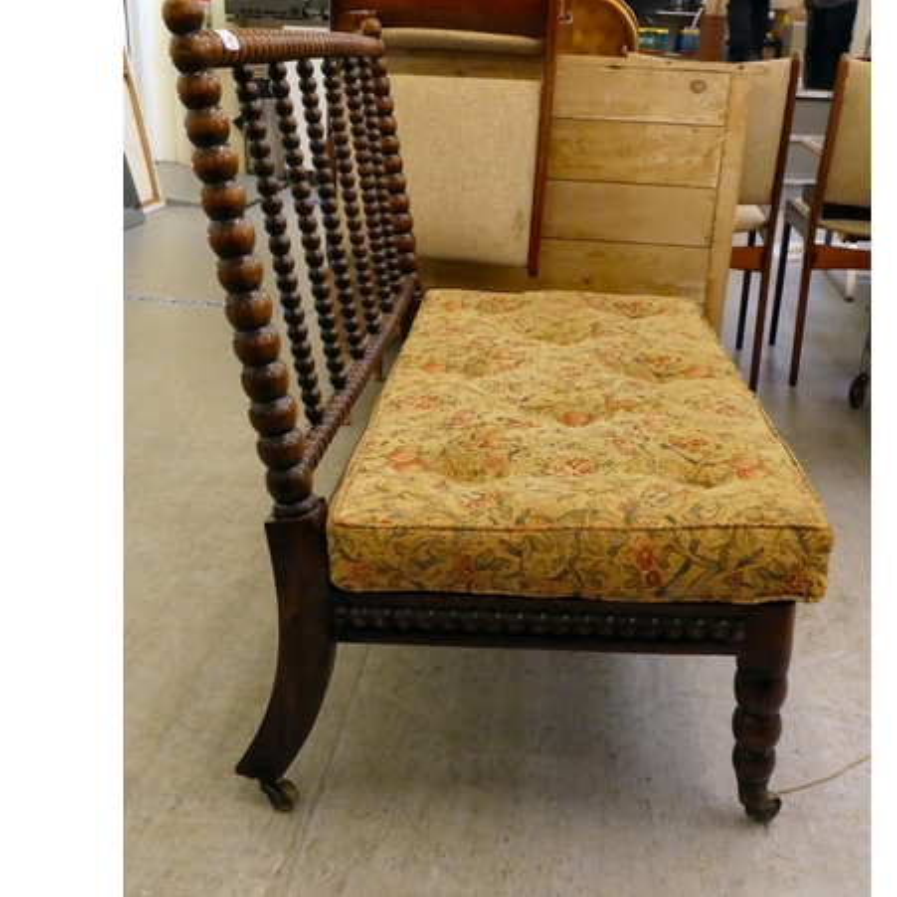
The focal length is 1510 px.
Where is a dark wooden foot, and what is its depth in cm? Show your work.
Location: (295, 655)
Edge pixels: (279, 810), (311, 516)
Apparent size = √((311 − 279)² + (810 − 516)²) = 296 px
Physical size ≈ 32.3 cm
Distance from the camera = focal length × physical size / apparent size = 1510 × 32.3 / 296 = 164.8 cm
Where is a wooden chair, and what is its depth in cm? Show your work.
Location: (480, 424)
Edge pixels: (164, 6), (778, 806)
Apparent size = √((778 − 164)² + (806 − 6)²) = 1008 px
Physical size ≈ 110.1 cm
Distance from the camera = focal length × physical size / apparent size = 1510 × 110.1 / 1008 = 164.9 cm
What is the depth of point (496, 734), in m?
1.83
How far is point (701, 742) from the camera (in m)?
1.84
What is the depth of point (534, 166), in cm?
264.0
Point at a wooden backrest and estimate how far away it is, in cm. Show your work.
Location: (307, 239)
Edge pixels: (283, 32), (315, 506)
Apparent size = √((315 − 283)² + (506 − 32)²) = 475 px
Physical size ≈ 60.0 cm
Distance from the camera = focal length × physical size / apparent size = 1510 × 60.0 / 475 = 190.7 cm
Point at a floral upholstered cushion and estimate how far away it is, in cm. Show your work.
Location: (575, 462)
Edge pixels: (360, 442), (814, 494)
Apparent size = √((814 − 360)² + (494 − 442)²) = 457 px
Physical size ≈ 50.5 cm
Distance from the camera = focal length × physical size / apparent size = 1510 × 50.5 / 457 = 166.9 cm
